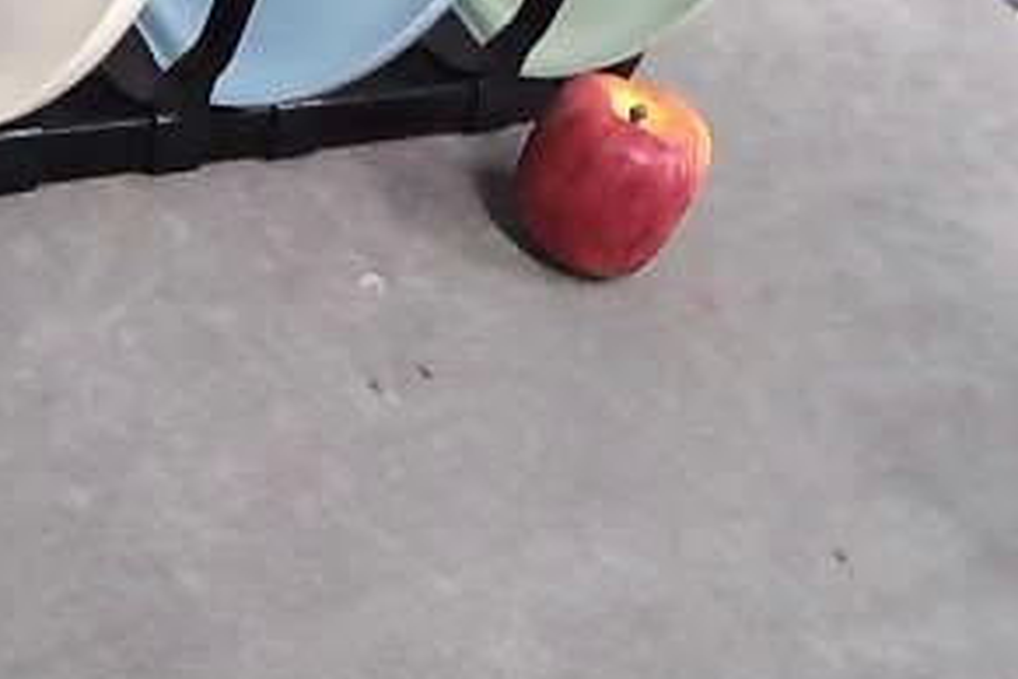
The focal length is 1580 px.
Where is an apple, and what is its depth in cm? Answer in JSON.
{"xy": [610, 169], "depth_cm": 59.6}
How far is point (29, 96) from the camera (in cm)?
49.3
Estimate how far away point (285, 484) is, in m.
0.504
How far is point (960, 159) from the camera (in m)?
0.826
